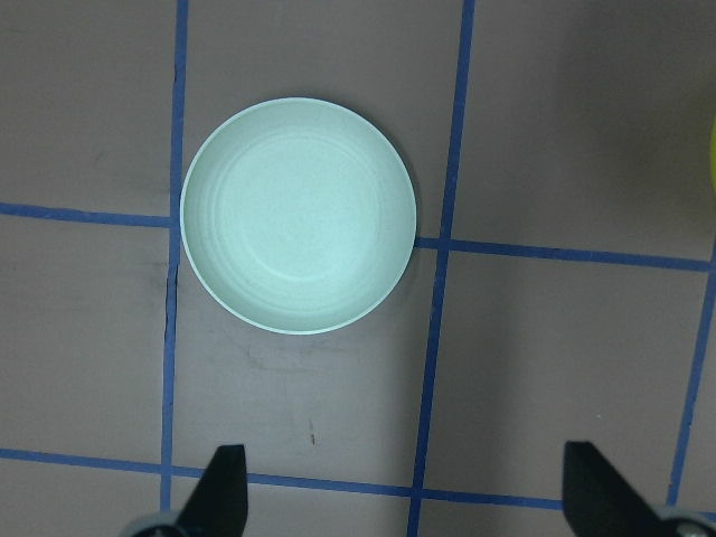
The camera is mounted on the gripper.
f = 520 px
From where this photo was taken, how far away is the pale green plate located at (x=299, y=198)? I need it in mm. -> Depth: 458 mm.
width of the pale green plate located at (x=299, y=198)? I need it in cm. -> Something like 20.1 cm.
